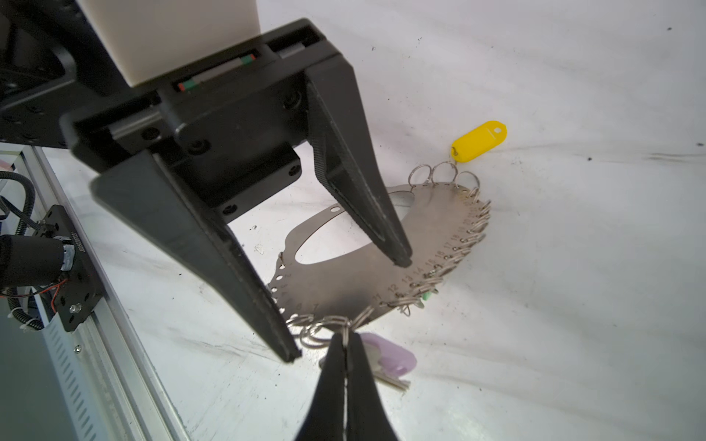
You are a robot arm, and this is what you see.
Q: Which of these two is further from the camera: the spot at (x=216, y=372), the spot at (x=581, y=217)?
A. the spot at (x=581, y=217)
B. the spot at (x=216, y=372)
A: B
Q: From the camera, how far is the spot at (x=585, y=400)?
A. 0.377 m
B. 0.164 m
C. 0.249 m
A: B
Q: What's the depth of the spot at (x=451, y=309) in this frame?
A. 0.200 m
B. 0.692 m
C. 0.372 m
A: A
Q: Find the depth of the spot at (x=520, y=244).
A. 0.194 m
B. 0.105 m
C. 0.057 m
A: A
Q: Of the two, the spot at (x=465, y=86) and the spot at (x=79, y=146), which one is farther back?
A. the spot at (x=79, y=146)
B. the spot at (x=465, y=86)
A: B
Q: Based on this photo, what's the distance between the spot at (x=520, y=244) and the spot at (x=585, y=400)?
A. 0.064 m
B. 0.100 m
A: B
